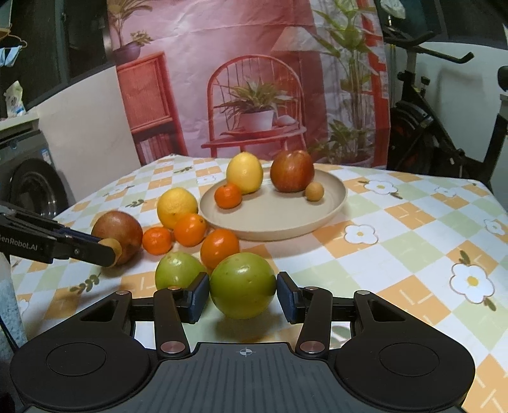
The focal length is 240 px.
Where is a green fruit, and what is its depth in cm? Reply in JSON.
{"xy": [242, 283], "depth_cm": 13.0}
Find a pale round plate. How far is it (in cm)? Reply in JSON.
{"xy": [269, 214], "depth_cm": 30.5}
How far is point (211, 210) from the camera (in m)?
0.324
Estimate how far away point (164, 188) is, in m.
0.468
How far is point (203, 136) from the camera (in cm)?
92.6
